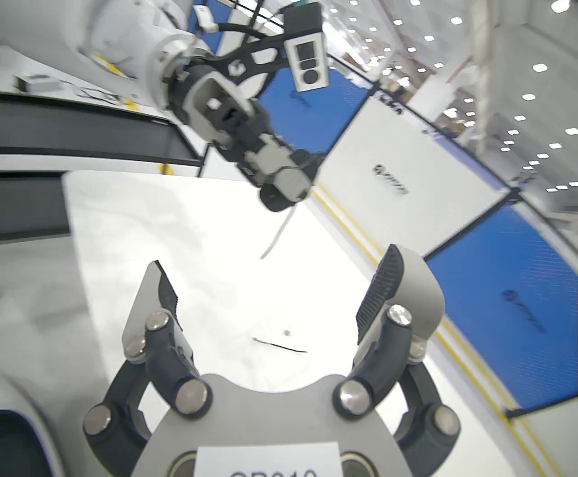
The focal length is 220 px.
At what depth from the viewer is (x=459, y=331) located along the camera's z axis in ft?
3.867

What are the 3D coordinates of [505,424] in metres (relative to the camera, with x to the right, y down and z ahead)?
(1.284, 1.149, 1.093)

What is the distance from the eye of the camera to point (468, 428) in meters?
0.433

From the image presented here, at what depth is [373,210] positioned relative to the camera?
132.9 cm

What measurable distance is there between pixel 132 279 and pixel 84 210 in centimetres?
13.0

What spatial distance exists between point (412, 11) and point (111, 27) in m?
4.131

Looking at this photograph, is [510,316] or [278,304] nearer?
[278,304]

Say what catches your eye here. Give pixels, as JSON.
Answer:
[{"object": "hanging tie", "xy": [278, 236]}]

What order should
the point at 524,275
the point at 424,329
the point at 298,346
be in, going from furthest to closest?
the point at 524,275 > the point at 298,346 > the point at 424,329

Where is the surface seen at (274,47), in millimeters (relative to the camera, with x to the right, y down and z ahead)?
(-8, -164, 200)

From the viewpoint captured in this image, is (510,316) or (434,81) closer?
(510,316)

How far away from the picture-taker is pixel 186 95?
189 millimetres

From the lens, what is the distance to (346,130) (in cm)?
135.5

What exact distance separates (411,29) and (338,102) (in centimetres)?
300.4

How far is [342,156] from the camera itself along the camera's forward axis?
139.4 centimetres

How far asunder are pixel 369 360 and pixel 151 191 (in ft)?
1.476

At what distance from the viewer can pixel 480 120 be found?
2.742 meters

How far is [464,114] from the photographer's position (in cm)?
279.4
